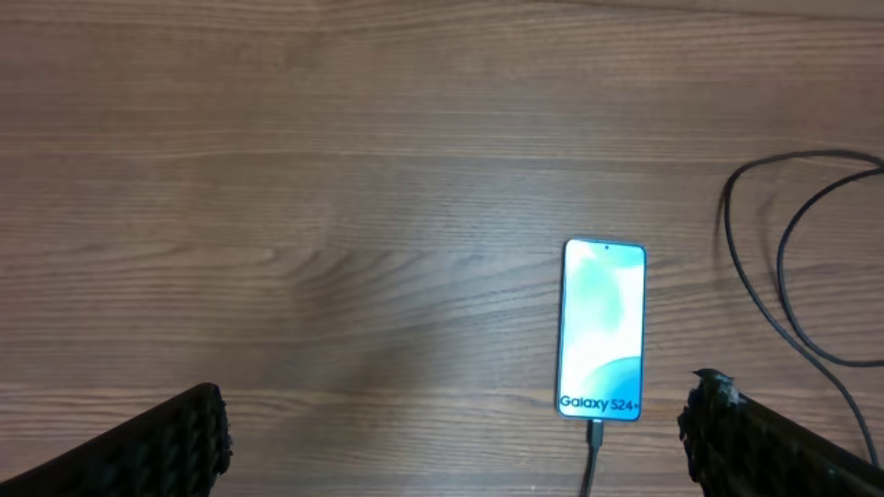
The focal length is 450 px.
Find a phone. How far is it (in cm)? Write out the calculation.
Position in the image: (605, 264)
Endpoints: (598, 419), (605, 241)
Size in the image = √((605 - 598)² + (419 - 241)²) = 178 px
Physical size ≈ 15.8 cm
Distance from the camera = focal length · physical size / size in the image = 450 · 15.8 / 178 = 39.9 cm
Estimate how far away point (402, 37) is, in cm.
43.1
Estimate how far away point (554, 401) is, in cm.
40.0
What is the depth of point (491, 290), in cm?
40.8
